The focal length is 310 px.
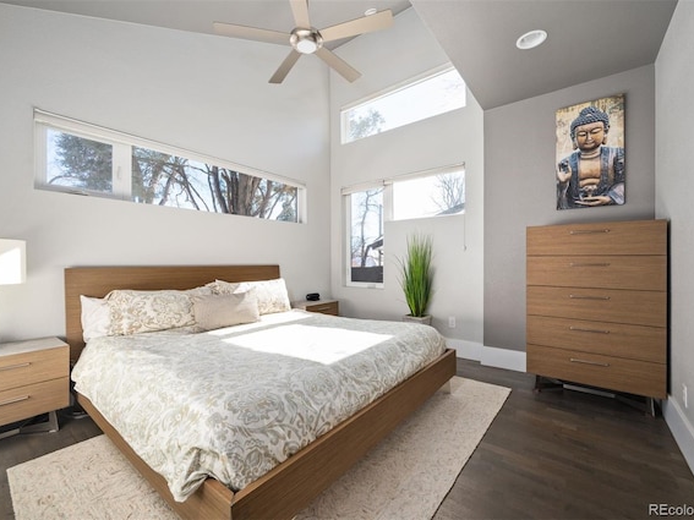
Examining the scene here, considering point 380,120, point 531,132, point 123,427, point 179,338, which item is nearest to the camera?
point 123,427

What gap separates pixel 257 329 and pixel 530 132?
10.1 feet

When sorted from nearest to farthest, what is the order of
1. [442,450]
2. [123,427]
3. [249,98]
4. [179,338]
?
1. [123,427]
2. [442,450]
3. [179,338]
4. [249,98]

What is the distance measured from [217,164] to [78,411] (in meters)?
2.52

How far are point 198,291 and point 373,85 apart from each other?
354 cm

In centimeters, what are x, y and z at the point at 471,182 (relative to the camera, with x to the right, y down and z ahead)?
(136, -84, 348)

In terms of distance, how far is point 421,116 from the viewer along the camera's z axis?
394cm

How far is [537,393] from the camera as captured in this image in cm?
261

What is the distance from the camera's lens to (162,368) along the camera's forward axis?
1535 millimetres

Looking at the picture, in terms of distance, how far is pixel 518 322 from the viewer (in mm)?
3144

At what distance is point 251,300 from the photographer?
2.85 meters

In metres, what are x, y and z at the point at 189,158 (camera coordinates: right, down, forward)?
(-1.63, -1.04, 3.16)

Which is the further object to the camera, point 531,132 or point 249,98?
point 249,98

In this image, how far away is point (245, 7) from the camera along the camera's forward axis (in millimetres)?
3027

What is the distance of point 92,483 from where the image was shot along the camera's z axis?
59.6 inches

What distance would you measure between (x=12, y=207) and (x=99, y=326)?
1.01 metres

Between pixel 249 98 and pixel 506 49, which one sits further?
pixel 249 98

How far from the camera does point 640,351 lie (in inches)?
88.0

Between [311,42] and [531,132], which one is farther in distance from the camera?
[531,132]

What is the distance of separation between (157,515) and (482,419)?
1941 mm

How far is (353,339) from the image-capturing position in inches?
83.6

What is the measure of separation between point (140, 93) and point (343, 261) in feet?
10.0

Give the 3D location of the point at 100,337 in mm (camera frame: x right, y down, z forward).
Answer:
(-1783, 557, 2206)
